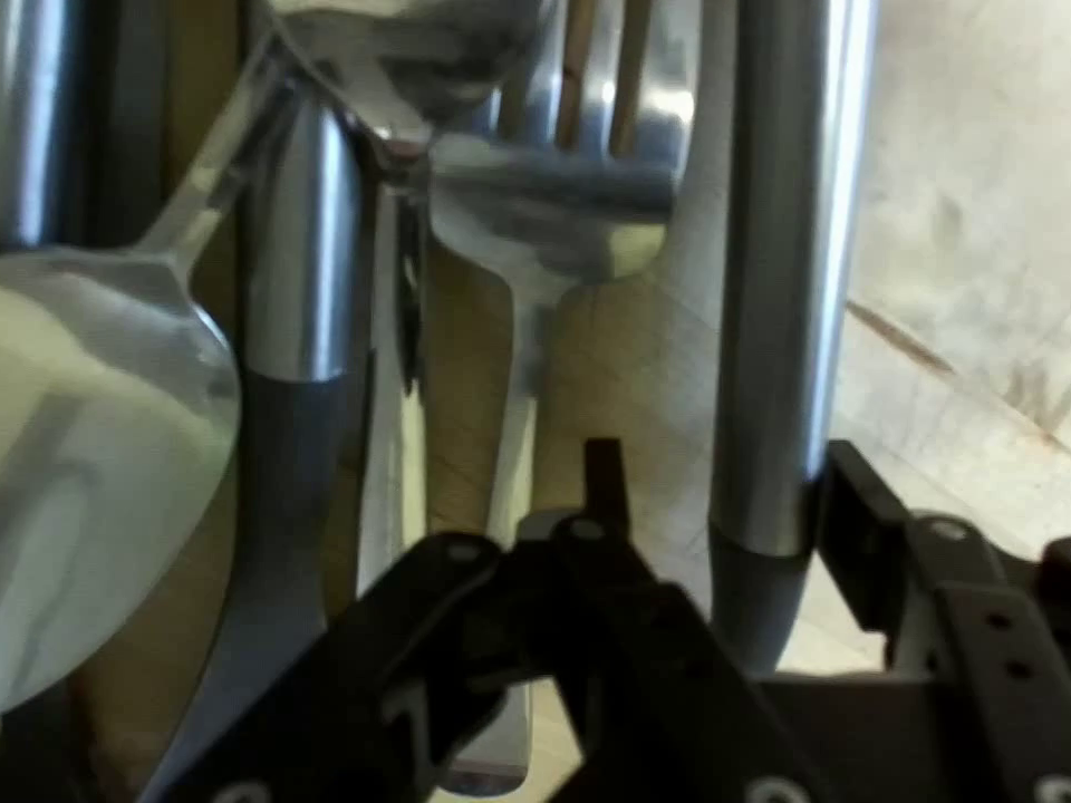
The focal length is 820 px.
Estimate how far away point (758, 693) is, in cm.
8.4
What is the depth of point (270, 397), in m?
0.138
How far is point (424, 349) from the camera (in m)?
0.154
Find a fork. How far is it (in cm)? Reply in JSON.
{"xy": [561, 211], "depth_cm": 13.6}
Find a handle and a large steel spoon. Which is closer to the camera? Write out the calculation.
Handle: at (783, 291), depth ≈ 14.0 cm
Large steel spoon: at (38, 468), depth ≈ 11.1 cm
Comparison: 11.1 < 14.0
Answer: large steel spoon
